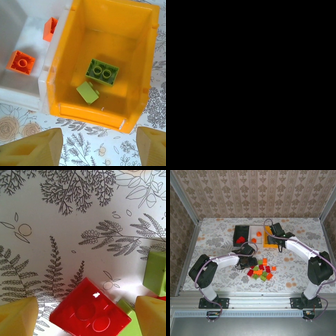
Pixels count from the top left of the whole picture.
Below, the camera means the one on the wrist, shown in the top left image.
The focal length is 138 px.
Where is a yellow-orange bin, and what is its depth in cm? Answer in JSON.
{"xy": [139, 67], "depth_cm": 19.5}
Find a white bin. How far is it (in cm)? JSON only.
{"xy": [6, 88], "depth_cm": 19.6}
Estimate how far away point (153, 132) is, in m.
0.080
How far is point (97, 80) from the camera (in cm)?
21.7
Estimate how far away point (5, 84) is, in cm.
23.7
